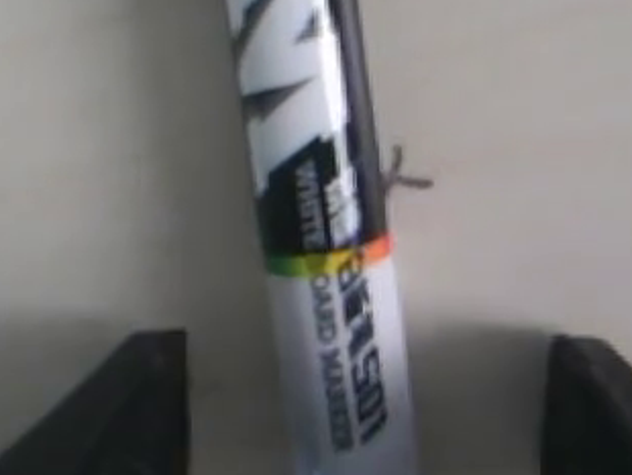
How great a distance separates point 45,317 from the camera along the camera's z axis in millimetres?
131

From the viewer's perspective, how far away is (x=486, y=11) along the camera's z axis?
0.112 m

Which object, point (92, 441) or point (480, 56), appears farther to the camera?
point (480, 56)

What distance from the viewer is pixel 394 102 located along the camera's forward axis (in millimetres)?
116

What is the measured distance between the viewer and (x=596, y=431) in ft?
0.324

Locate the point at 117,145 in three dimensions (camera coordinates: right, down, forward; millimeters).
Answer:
(-24, -11, 123)

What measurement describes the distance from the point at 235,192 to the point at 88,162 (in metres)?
0.018

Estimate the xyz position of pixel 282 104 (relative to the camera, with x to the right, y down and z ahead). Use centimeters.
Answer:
(-0.3, -1.4, 10.2)

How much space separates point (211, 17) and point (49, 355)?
4.9 cm

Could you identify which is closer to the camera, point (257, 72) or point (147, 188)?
point (257, 72)

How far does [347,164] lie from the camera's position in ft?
0.342

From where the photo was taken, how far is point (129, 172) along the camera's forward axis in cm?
12.4

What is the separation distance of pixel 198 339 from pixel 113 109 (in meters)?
0.031

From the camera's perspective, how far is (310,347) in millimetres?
109

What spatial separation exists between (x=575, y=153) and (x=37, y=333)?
0.071 m

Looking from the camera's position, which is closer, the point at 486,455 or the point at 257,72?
the point at 257,72

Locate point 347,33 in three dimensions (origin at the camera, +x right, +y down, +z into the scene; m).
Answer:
(0.003, -0.021, 0.103)

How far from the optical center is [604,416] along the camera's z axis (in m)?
0.097

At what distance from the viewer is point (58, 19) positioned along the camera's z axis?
12.0cm

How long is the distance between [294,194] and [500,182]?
0.027 m

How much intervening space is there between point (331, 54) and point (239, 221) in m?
0.030
